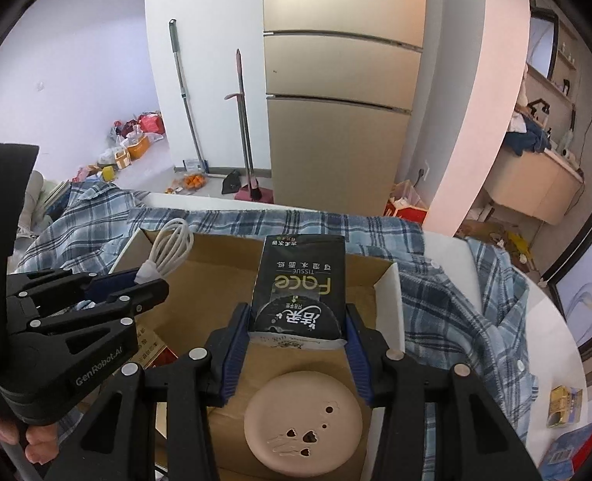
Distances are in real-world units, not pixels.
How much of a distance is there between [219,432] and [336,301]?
0.436ft

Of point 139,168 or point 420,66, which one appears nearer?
point 420,66

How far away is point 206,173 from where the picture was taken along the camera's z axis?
1.64 m

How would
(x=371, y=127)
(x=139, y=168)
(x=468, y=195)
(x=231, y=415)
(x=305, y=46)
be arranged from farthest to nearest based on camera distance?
(x=139, y=168) → (x=468, y=195) → (x=371, y=127) → (x=305, y=46) → (x=231, y=415)

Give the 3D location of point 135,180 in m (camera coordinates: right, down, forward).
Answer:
(-1.382, -0.530, 1.674)

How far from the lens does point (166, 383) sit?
0.195ft

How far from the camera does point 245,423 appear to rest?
12.1 centimetres

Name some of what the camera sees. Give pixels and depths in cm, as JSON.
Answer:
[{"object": "round pink disc", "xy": [302, 423], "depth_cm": 12.2}, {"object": "plaid shirt", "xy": [468, 307], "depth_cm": 15.4}, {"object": "fridge", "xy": [340, 106], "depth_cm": 71.5}, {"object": "open brown cardboard box", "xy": [387, 283], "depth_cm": 17.9}, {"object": "black tissue pack", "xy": [300, 276], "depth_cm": 11.9}]

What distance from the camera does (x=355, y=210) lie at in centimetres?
106.0

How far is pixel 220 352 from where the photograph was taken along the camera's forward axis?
0.08 m

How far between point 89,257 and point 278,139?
0.79m

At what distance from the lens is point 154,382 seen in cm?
5.8

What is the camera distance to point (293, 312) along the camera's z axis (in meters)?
0.11

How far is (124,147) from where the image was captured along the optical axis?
6.010ft

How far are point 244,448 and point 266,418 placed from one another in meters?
0.03

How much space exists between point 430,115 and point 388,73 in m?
0.60

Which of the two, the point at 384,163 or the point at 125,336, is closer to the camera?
the point at 125,336

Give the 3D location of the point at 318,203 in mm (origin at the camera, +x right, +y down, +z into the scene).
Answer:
(100, -168, 1070)
